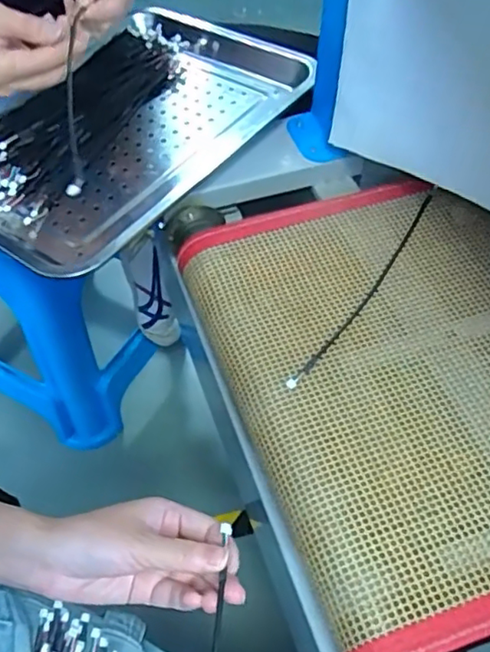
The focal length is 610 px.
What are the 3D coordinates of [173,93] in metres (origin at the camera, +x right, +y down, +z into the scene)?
(-0.082, -0.265, 0.710)

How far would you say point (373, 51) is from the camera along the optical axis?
0.540 m

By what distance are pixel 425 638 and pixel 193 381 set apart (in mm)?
831

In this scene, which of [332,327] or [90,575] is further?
[332,327]

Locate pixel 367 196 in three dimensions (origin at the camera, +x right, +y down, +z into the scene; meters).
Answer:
(0.120, -0.126, 0.613)

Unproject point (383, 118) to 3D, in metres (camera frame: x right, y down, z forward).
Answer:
(0.122, -0.183, 0.557)

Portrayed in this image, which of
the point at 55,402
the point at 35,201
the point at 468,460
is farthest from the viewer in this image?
the point at 55,402

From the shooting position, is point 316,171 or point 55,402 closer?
point 316,171

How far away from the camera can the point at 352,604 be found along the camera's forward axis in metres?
0.388

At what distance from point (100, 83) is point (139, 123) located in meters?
0.071

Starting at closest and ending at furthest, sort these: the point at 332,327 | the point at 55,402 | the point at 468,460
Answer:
the point at 468,460 < the point at 332,327 < the point at 55,402

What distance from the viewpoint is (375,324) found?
1.701 ft

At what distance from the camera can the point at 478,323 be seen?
518 mm

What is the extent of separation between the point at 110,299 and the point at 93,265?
2.610 ft

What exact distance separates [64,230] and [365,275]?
0.284 m

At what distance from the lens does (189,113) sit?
689 millimetres

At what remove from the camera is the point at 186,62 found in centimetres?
74.1

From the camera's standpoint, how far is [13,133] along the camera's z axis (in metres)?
0.617

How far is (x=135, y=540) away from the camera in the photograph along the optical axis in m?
0.343

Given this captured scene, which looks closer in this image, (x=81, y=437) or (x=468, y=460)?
(x=468, y=460)

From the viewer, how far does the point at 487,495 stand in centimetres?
43.0

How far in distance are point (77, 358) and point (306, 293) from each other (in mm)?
546

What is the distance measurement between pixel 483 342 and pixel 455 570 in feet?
0.629
